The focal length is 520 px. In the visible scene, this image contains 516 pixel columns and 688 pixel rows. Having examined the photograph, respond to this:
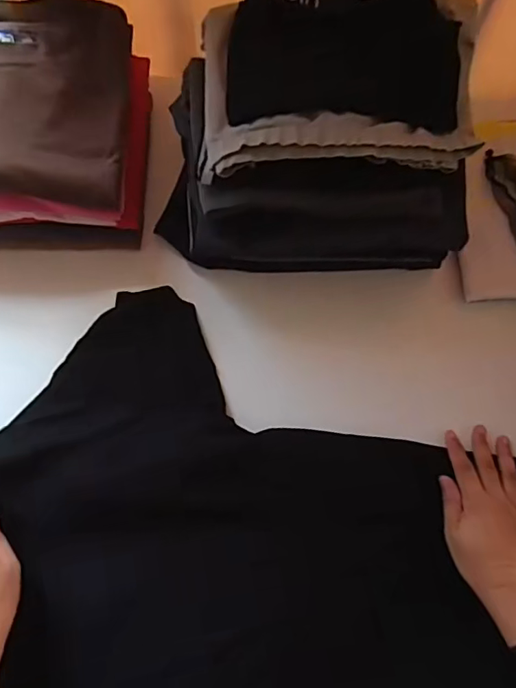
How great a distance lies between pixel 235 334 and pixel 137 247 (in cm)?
16.5

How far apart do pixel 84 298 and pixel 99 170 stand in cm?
16.8

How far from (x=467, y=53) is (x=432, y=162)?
10.1 centimetres

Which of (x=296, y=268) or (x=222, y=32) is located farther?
(x=296, y=268)

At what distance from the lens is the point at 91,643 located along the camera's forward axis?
1.691ft

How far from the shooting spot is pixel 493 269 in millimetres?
604

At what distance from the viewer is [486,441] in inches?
21.85

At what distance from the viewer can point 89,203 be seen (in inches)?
21.27

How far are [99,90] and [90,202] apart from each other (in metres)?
0.132

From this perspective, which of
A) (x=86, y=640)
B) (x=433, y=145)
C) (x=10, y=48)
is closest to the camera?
(x=433, y=145)

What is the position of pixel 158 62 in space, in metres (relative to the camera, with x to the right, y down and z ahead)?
(-0.127, -0.354, 0.669)

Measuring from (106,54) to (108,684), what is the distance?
676mm

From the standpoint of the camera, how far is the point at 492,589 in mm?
467

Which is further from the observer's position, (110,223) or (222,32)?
(110,223)

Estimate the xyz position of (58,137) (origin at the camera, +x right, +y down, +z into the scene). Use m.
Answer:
(-0.210, -0.215, 0.543)

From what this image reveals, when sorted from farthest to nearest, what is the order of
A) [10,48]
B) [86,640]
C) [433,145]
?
[10,48] > [86,640] > [433,145]

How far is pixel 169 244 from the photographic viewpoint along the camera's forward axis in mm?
634

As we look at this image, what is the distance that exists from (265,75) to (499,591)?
522 mm

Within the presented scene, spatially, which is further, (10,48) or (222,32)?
(10,48)

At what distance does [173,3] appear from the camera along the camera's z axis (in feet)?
2.034

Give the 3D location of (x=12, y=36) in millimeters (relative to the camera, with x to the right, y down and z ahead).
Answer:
(-270, -334, 571)

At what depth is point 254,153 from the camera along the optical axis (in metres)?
0.463

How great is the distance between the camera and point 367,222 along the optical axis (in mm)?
559
